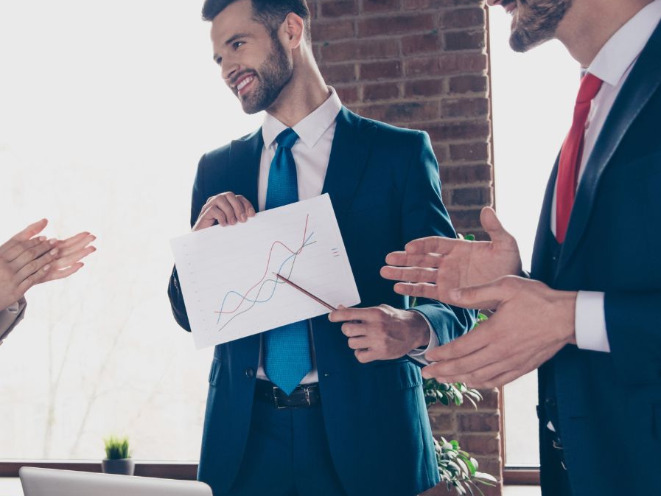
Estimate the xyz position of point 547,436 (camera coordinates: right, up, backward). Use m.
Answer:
(0.36, -0.31, -1.42)

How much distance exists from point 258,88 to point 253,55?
0.09 metres

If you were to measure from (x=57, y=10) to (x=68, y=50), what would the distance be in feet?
0.65

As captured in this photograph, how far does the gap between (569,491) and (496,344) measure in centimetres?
38

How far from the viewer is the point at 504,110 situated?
10.7ft

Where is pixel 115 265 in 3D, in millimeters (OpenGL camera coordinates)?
(-947, -76, -3656)

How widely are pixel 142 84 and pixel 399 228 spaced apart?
206 cm

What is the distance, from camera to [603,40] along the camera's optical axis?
1421 mm

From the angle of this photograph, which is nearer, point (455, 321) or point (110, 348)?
point (455, 321)

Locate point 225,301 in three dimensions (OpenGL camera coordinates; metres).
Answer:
(-0.22, -0.11, -1.73)

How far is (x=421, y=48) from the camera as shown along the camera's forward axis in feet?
10.0

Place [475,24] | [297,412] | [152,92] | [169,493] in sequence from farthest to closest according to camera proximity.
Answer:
[152,92] > [475,24] > [297,412] > [169,493]

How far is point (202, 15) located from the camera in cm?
224

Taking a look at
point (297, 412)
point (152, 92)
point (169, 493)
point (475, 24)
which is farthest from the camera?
point (152, 92)

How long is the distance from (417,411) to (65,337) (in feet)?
7.42

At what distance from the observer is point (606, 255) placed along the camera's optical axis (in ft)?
3.99

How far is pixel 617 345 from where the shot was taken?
3.65 feet

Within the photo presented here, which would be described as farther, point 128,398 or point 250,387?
point 128,398

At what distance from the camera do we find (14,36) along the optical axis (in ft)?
12.5

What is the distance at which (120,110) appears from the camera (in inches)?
144

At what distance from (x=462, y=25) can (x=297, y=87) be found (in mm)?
1121

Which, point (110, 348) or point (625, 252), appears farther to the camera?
point (110, 348)

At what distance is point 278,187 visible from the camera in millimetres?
1991
